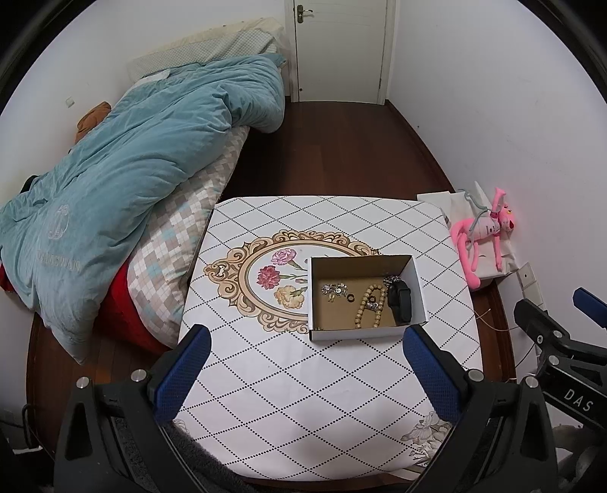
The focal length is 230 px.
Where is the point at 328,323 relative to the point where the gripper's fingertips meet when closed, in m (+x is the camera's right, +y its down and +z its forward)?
(0.038, 0.074, 0.244)

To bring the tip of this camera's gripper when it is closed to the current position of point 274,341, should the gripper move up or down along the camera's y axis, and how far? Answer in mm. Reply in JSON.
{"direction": "down", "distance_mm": 102}

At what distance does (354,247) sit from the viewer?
45.5 cm

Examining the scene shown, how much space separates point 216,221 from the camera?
1.645ft

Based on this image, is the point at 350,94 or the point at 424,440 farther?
the point at 350,94

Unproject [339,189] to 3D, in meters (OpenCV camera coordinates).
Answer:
(0.180, -0.360, 1.190)

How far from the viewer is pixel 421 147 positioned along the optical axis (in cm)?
137.7

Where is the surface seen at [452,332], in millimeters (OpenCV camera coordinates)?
(269, 137, 352)

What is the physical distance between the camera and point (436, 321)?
1.198ft

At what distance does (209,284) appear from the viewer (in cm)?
41.7

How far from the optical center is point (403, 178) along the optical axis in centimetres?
124.7

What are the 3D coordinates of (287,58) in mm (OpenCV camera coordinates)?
(-159, -1759, 1485)

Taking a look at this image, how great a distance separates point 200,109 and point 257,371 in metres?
0.65

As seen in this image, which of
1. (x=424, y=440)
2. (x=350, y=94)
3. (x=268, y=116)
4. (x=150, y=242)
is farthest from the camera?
(x=350, y=94)

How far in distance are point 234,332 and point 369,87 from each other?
2.34m

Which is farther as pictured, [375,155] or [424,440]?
[375,155]

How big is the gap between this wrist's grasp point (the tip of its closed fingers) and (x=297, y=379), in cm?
25.1

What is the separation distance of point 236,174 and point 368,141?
0.94 metres

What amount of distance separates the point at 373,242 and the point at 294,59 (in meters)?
2.03

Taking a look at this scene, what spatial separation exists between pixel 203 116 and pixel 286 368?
631 mm

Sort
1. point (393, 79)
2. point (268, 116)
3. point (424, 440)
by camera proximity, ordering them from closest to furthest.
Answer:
1. point (424, 440)
2. point (268, 116)
3. point (393, 79)

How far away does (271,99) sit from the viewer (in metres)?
0.91

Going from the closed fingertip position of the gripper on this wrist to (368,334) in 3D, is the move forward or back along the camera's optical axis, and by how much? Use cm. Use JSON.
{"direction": "forward", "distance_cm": 20.1}

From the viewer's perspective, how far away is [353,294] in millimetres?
401

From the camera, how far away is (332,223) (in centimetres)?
48.8

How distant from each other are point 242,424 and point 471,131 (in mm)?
1359
